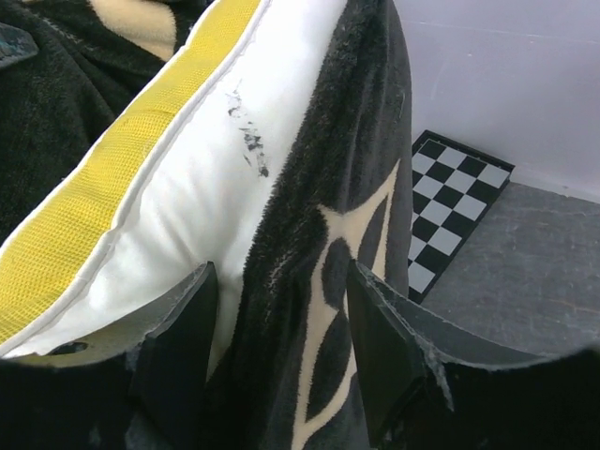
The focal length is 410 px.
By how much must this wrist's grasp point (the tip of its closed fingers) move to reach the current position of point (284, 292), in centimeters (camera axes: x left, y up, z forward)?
(-0.2, -0.4, -2.4)

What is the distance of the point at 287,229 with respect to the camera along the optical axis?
0.422ft

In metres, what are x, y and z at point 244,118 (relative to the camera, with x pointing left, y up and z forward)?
(0.020, 0.038, 0.145)

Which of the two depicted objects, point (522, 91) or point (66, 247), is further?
point (522, 91)

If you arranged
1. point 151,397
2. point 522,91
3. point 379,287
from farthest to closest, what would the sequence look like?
1. point 522,91
2. point 379,287
3. point 151,397

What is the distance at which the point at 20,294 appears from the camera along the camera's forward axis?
0.409ft

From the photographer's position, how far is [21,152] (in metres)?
0.193

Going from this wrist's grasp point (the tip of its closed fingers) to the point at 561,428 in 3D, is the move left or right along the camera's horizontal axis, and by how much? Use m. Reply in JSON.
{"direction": "right", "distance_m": 0.033}

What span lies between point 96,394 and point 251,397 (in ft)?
0.253

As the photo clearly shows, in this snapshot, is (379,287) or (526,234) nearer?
(379,287)

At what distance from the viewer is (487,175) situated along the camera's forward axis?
64.9 cm

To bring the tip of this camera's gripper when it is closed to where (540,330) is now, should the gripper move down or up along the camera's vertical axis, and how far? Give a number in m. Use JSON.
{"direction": "down", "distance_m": 0.123}

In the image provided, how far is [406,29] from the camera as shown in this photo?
0.585m

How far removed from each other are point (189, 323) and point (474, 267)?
58.2 cm

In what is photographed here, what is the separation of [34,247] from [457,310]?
1.827 ft

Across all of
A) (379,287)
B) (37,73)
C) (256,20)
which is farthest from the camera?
(37,73)

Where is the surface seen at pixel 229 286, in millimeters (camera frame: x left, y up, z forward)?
(24, -21, 136)

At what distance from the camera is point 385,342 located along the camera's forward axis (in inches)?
3.68

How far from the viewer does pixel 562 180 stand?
0.651 meters

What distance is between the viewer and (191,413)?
0.107 meters

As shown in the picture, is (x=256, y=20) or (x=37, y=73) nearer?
(x=256, y=20)

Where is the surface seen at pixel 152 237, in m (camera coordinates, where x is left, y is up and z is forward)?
(0.049, -0.004, 0.133)

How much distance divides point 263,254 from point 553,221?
2.092ft

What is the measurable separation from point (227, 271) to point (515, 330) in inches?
21.04

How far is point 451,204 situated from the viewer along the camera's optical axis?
63.2 cm

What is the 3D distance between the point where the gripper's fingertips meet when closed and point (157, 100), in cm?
8.0

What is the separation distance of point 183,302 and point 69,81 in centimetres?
16.7
